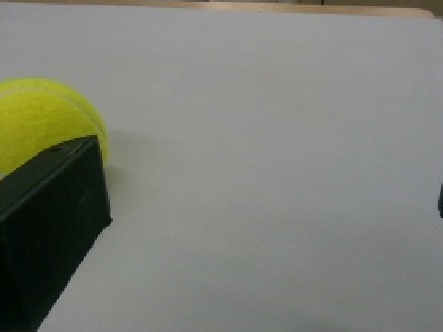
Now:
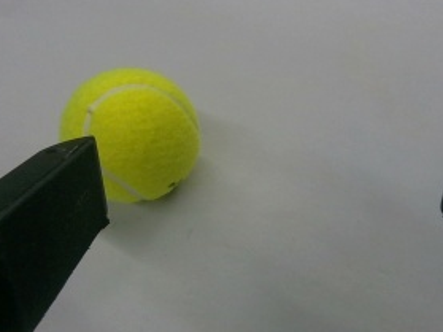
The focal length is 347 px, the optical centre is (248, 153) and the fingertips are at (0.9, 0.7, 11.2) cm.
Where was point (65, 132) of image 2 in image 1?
out of view
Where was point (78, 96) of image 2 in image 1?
out of view
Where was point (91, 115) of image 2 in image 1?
out of view
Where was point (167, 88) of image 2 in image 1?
[64, 91]
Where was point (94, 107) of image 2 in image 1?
out of view
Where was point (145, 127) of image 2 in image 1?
[36, 123]
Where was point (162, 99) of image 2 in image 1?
[57, 99]
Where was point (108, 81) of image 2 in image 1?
[0, 86]
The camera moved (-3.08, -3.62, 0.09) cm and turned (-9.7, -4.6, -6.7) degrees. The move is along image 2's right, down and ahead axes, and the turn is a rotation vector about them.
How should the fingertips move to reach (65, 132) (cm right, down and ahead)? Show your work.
Same point in image 1: out of view, so can't triangulate
Depth by eye ≈ 15.2 cm
Right of the camera = (x − centre x) × depth / focal length = (65 − 248) × 15.2 / 347 = -8.0 cm
Down from the camera = (y − centre y) × depth / focal length = (132 − 153) × 15.2 / 347 = -0.9 cm
Offset = (right, down, depth) − fingertips = (-8.0, -0.9, 15.2) − (0.9, 0.7, 11.2) = (-8.9, -1.6, 4.0) cm
Would closing now pinch that exact spot? no
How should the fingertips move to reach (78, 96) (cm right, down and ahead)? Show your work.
Same point in image 1: out of view, so can't triangulate
Depth by eye ≈ 15.2 cm
Right of the camera = (x − centre x) × depth / focal length = (78 − 248) × 15.2 / 347 = -7.4 cm
Down from the camera = (y − centre y) × depth / focal length = (96 − 153) × 15.2 / 347 = -2.5 cm
Offset = (right, down, depth) − fingertips = (-7.4, -2.5, 15.2) − (0.9, 0.7, 11.2) = (-8.3, -3.2, 4.0) cm
Would closing now pinch that exact spot? no
